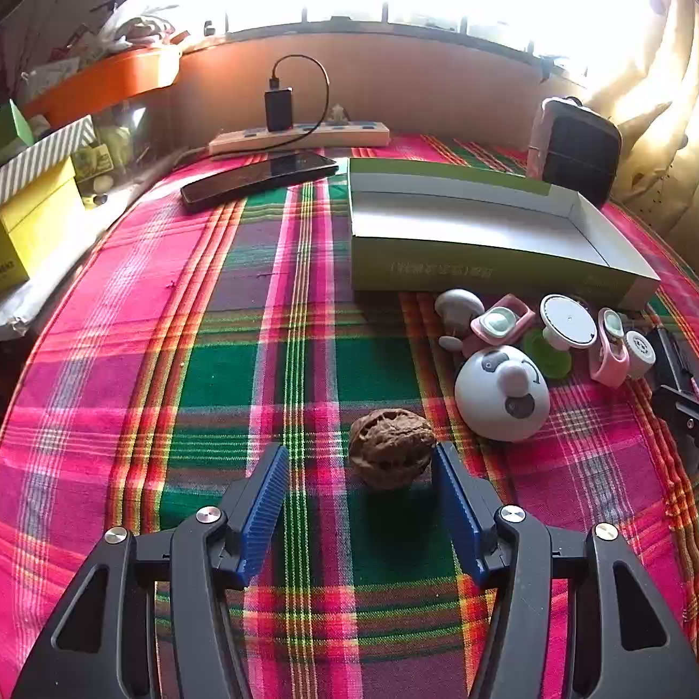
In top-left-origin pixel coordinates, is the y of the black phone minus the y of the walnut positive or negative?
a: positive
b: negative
b

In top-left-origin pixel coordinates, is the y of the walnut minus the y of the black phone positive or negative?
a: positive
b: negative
a

